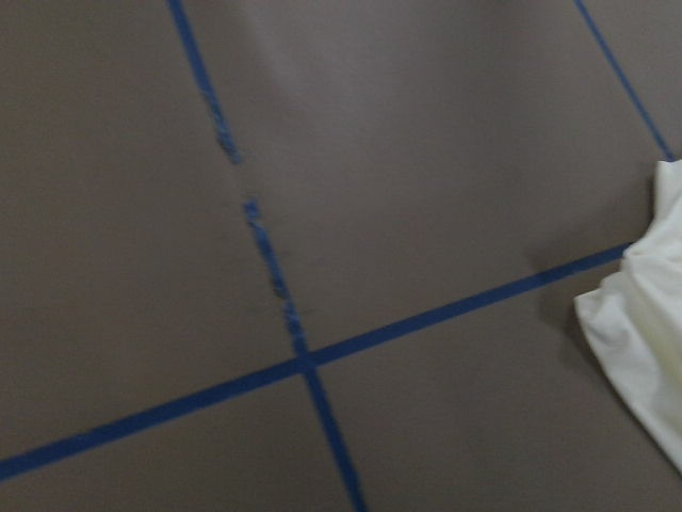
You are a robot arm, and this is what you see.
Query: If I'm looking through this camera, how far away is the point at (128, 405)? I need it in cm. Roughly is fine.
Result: about 29cm
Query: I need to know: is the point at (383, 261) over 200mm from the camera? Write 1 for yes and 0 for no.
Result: 1
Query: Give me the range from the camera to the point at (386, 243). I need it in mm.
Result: about 360mm
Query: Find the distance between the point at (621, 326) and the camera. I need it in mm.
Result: about 382mm
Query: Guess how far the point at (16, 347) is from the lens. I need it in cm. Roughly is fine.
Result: about 28cm
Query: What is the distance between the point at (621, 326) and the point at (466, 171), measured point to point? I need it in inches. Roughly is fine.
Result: about 7in
